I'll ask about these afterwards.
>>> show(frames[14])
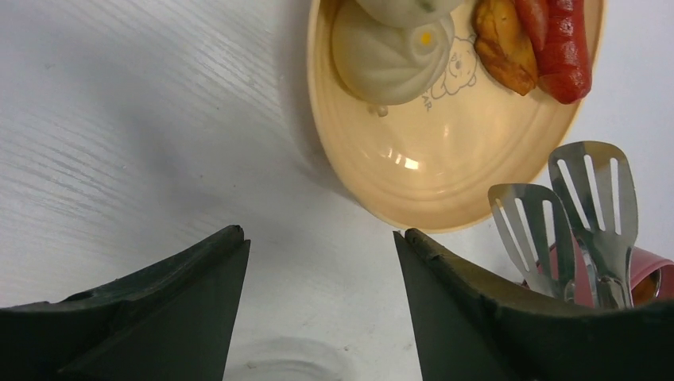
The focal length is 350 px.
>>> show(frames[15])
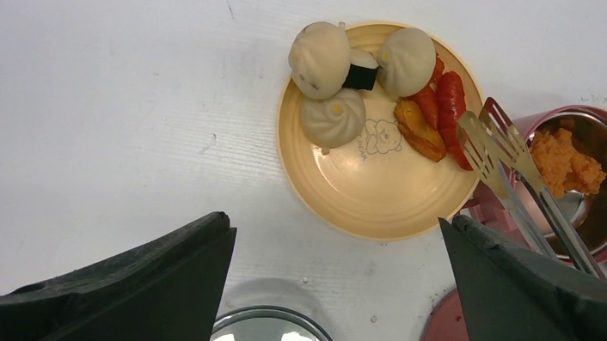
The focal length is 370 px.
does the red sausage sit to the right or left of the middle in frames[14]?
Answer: Right.
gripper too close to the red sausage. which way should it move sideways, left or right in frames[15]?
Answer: Left.
